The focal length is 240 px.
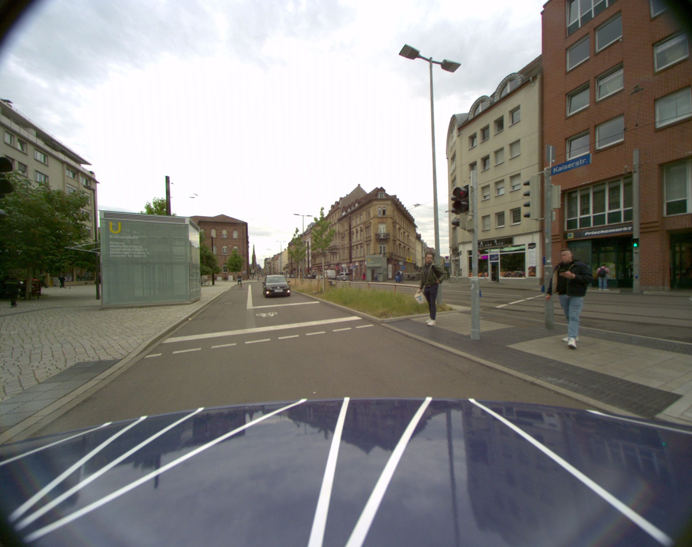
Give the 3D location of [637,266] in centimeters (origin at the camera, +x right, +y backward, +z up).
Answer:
(1695, -1417, 54)

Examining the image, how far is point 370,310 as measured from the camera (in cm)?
854

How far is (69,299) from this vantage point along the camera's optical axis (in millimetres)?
17043

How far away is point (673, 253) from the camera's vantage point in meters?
15.7

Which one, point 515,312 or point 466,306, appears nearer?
point 515,312

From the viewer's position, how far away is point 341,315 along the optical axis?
9.17 meters

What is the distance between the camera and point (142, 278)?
37.4 feet

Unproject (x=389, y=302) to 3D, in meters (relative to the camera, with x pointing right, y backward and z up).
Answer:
(1.54, -8.93, -0.97)

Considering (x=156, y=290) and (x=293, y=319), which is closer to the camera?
(x=293, y=319)

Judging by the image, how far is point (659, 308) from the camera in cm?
924

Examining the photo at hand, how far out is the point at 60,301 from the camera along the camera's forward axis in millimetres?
15478

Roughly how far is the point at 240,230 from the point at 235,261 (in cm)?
1802

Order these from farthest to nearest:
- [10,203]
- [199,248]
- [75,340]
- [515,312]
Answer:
1. [199,248]
2. [10,203]
3. [515,312]
4. [75,340]

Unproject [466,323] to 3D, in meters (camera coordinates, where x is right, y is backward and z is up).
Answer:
(3.50, -7.18, -1.38)

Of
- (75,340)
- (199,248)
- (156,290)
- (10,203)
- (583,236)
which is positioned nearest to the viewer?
(75,340)

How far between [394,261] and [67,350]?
43.9m

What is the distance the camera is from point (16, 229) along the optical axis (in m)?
15.7

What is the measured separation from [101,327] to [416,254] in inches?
3069

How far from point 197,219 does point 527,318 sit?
7583 centimetres

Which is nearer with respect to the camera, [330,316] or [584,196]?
[330,316]

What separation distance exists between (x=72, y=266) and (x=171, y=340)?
638 inches

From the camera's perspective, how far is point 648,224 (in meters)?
14.3

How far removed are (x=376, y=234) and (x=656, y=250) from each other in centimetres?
3410
